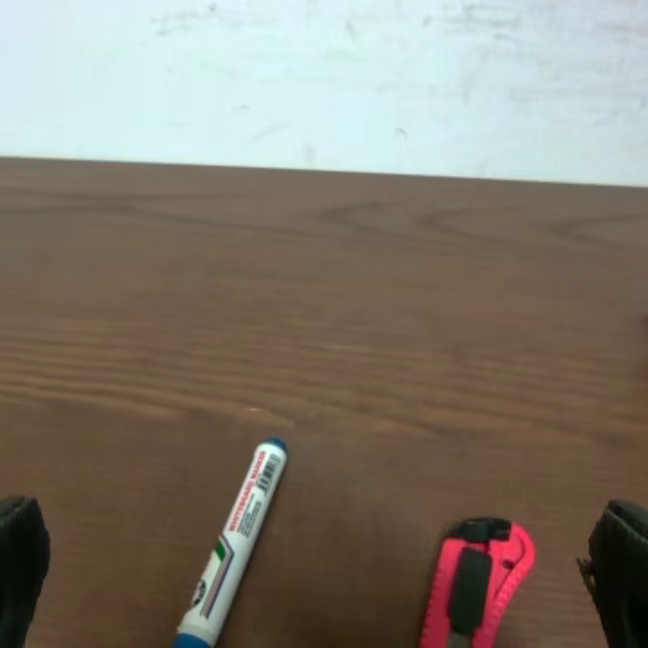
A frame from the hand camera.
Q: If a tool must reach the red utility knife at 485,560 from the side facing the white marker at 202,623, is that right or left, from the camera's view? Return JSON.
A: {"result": "left"}
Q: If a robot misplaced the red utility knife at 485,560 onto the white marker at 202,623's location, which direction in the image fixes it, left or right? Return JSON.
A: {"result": "right"}
